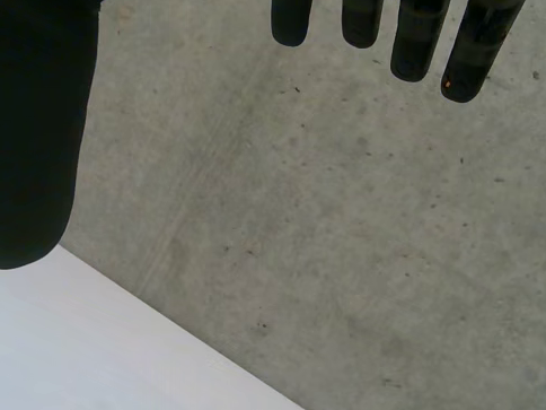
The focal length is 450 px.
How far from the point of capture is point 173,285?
0.735 metres

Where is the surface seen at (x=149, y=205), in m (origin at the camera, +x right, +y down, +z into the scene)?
(-0.205, 0.000, 0.740)

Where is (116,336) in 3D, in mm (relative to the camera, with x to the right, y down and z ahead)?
(-217, 182, 618)

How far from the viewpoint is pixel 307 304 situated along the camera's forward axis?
2.251 ft

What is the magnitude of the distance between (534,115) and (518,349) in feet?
1.074

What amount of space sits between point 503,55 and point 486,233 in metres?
0.249

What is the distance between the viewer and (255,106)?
0.696 metres

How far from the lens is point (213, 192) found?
2.345ft

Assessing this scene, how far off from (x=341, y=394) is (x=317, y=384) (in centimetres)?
3.8

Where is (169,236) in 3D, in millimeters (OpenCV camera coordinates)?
(-170, 52, 734)

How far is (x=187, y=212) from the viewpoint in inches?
28.57

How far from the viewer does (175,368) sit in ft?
2.029

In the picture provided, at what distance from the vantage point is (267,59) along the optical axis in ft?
2.261

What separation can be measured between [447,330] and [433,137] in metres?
0.280

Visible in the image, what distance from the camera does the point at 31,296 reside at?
59.8cm

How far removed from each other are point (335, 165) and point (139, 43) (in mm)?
386

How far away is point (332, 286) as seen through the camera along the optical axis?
67.7 centimetres

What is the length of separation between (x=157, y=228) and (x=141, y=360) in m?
0.221
